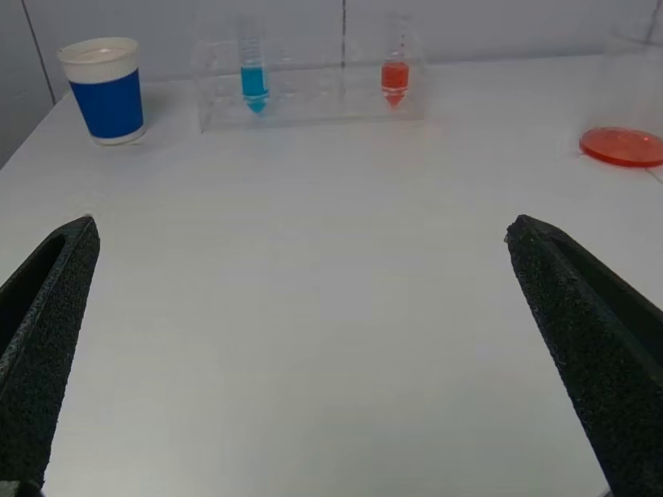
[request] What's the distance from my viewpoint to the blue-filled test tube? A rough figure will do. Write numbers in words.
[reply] Six hundred eighty-seven millimetres.
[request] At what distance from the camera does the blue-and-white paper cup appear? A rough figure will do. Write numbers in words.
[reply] Four hundred ninety-eight millimetres.
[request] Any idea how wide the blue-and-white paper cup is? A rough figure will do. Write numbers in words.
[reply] Sixty-three millimetres.
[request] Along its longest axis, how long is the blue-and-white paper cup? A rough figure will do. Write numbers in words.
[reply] One hundred fifteen millimetres.
